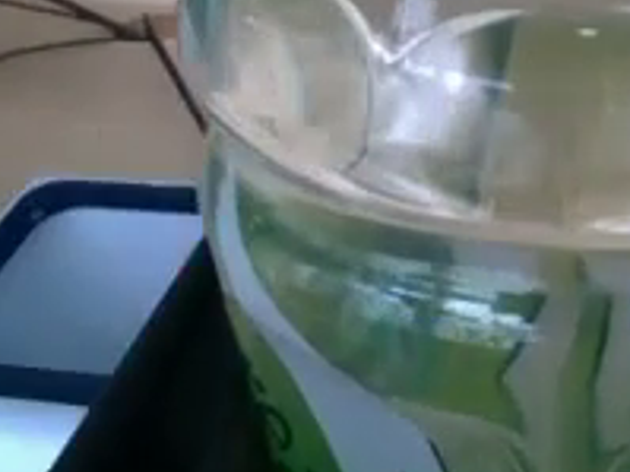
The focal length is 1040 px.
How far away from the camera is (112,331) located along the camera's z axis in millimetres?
301

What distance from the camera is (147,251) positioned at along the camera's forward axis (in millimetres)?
326

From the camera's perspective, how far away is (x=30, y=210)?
34.6cm

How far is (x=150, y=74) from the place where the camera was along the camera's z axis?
649 mm

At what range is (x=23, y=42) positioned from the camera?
28.09 inches

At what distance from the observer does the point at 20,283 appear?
324 mm

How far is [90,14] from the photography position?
2.423 feet
